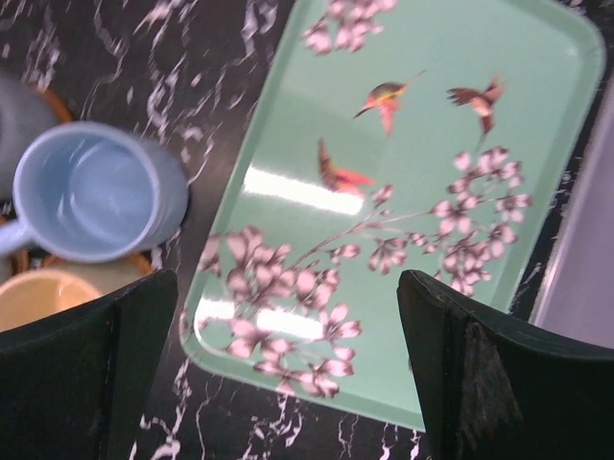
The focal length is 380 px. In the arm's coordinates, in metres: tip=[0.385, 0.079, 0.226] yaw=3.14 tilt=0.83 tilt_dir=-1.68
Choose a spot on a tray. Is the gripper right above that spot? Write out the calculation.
Tray: at (434, 181)
Going straight down, the gripper lands at: (267, 238)
Error right in the image ≈ 0.166 m
Error up in the image ≈ 0.056 m
Image right, in the arm's axes = (cos(yaw), sin(yaw)) = (cos(3.14), sin(3.14)) = (-1.000, 0.002)
Image up, in the arm's axes = (-sin(yaw), cos(yaw)) = (-0.002, -1.000)
Move = error right × image right + error up × image up = 0.166 × (-1.000, 0.002) + 0.056 × (-0.002, -1.000) = (-0.166, -0.056) m
Target = tip + move = (0.385, 0.079) + (-0.166, -0.056) = (0.219, 0.023) m
Distance to move = √((-0.166)² + (-0.056)²) = 0.175 m
Lined up (within 0.02 m)? 0.175 ≥ 0.02, so no
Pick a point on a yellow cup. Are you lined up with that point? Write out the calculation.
Yellow cup: at (33, 296)
Going straight down, the gripper lands at: (267, 238)
Error right in the image ≈ -0.167 m
Error up in the image ≈ -0.034 m
Image right, in the arm's axes = (cos(yaw), sin(yaw)) = (cos(3.14), sin(3.14)) = (-1.000, 0.002)
Image up, in the arm's axes = (-sin(yaw), cos(yaw)) = (-0.002, -1.000)
Move = error right × image right + error up × image up = -0.167 × (-1.000, 0.002) + (-0.034) × (-0.002, -1.000) = (0.167, 0.034) m
Target = tip + move = (0.385, 0.079) + (0.167, 0.034) = (0.552, 0.113) m
Distance to move = √(0.167² + 0.034²) = 0.170 m
Lined up (within 0.02 m)? 0.170 ≥ 0.02, so no
